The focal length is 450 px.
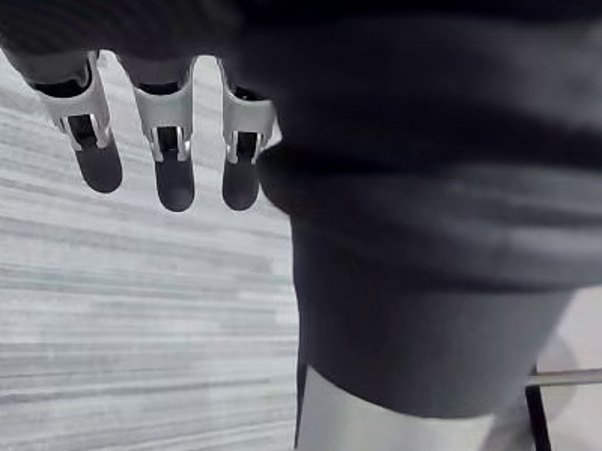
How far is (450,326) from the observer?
0.209 feet

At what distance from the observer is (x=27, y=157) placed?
612mm

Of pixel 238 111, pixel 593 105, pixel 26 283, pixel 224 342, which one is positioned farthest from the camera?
pixel 224 342

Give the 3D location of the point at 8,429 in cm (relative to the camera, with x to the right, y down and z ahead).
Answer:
(-35.6, 24.7, 50.1)

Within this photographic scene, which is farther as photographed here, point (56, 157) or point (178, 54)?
point (56, 157)

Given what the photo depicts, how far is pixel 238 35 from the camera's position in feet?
0.208

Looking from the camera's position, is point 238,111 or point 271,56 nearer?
point 271,56

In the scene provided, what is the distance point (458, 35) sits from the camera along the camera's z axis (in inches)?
2.00

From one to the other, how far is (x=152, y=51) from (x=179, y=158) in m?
0.087

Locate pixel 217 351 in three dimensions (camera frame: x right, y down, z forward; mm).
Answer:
(-144, 215, 746)

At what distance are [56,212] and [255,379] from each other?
43.2 cm

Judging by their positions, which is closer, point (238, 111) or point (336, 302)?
point (336, 302)

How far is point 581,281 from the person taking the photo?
0.216 feet

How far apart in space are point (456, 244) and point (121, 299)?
0.669m

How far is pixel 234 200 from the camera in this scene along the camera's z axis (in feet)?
0.555

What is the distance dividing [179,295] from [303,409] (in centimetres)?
67.9

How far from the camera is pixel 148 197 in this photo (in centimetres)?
73.5

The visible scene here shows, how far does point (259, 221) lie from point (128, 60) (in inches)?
31.82

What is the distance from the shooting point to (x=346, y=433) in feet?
0.244

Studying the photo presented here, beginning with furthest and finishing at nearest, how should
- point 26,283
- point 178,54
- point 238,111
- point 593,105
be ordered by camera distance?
point 26,283 → point 238,111 → point 178,54 → point 593,105

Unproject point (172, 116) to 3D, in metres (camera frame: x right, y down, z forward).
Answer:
(-0.042, -0.035, 0.146)

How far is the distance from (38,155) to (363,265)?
2.255 feet

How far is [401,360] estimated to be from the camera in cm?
6.6
